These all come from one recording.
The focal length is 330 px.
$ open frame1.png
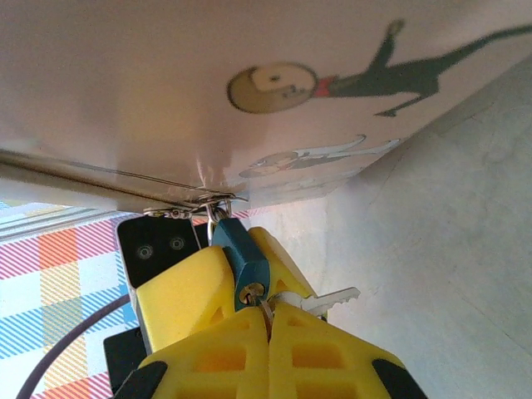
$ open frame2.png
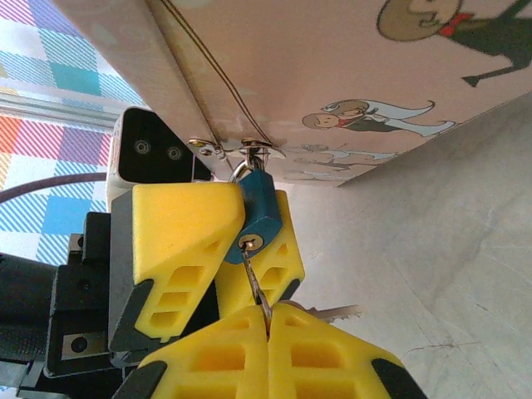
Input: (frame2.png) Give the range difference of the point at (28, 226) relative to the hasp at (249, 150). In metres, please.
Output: about 0.575 metres
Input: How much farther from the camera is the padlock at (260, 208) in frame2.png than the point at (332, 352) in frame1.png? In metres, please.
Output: 0.028 metres
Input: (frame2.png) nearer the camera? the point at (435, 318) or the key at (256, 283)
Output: the key at (256, 283)
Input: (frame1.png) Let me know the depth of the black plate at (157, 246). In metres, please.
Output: about 0.185 metres
